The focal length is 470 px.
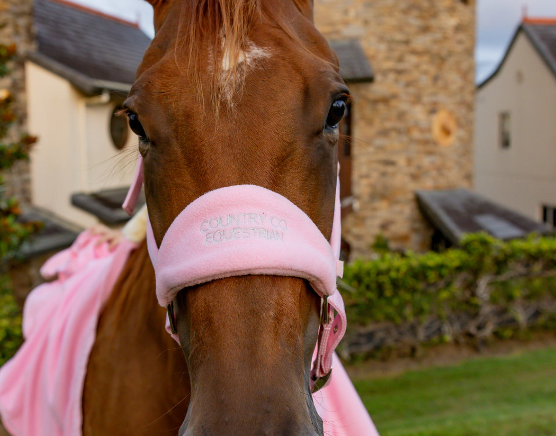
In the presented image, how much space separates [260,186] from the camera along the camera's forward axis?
1205 millimetres

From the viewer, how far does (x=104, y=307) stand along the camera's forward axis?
2354 millimetres

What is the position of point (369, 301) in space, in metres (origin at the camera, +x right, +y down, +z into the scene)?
(1.46, 1.32, 7.47)

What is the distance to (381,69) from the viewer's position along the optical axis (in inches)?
430

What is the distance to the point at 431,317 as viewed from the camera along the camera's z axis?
7.86 metres

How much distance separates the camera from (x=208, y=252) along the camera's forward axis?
1.16 meters

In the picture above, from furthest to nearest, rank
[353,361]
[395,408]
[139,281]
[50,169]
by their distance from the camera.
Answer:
[50,169], [353,361], [395,408], [139,281]

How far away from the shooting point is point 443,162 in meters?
11.5

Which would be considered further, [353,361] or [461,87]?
[461,87]

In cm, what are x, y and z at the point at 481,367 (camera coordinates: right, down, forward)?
(317, 234, 725)

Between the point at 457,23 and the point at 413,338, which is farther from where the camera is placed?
the point at 457,23

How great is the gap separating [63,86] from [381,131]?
6.83 metres

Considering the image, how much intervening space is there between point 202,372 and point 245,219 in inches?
14.7

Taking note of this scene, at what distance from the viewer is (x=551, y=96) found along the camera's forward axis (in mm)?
14243

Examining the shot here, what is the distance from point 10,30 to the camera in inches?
366

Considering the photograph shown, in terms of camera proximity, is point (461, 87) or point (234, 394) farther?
point (461, 87)

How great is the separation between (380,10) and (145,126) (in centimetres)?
1076

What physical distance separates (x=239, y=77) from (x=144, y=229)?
136 centimetres

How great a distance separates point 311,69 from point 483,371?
23.2 ft

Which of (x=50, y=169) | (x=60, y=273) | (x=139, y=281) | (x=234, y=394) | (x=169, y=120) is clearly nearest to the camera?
(x=234, y=394)

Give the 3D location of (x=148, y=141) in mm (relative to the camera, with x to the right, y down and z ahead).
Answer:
(-386, -227, 1432)

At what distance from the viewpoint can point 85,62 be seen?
34.0ft

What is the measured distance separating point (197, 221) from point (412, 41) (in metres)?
11.1
